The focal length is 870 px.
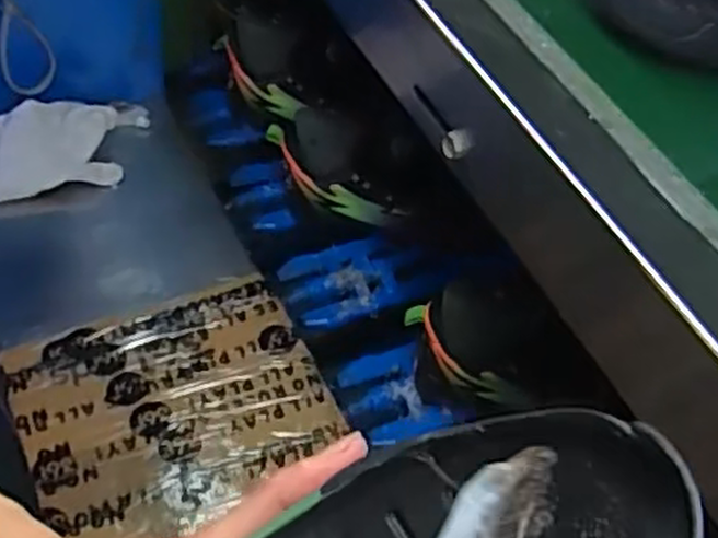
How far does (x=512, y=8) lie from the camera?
19.57 inches

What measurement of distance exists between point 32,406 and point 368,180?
0.361 metres

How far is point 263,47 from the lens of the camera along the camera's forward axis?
0.953 m

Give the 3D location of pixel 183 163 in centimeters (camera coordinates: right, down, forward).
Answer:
(-18.8, -11.3, 95.9)

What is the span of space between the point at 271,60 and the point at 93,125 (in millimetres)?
197

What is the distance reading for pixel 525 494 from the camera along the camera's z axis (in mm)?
246

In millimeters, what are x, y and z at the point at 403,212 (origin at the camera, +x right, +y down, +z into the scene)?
(45, -55, 856)

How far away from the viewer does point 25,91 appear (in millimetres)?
902

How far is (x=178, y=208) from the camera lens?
3.013 feet

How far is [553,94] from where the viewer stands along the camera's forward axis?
44.9 centimetres

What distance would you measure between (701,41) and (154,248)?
0.578 m

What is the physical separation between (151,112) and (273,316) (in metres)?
0.313

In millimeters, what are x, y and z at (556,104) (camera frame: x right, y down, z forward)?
(102, -84, 442)

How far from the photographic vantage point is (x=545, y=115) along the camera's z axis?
436mm

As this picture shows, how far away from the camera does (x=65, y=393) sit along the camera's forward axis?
739 mm

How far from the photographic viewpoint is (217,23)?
98.7 centimetres

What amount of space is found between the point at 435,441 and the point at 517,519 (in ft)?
0.109
